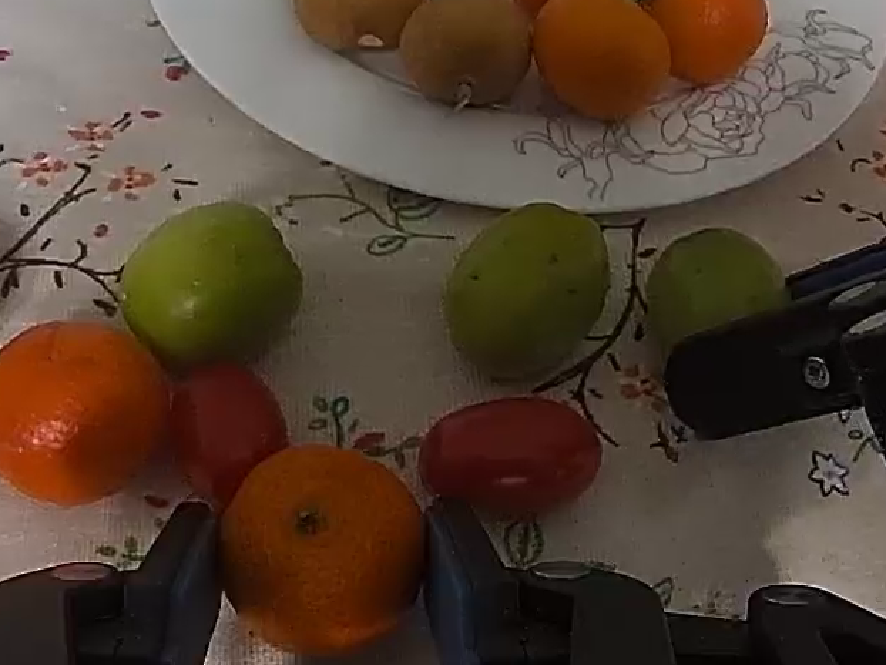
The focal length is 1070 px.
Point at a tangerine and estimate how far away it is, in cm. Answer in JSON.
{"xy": [324, 548], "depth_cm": 13.8}
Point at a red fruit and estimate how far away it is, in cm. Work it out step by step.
Pixel: (512, 456)
Edges: (419, 458), (601, 458)
Span in the image = 601 − 419 = 182 px
Physical span ≈ 3.2 cm
Distance from the camera = focal length × physical span ÷ span in the image = 1070 × 3.2 ÷ 182 = 18.8 cm
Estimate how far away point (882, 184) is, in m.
0.239
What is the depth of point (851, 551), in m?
0.179
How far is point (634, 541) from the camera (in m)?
0.180
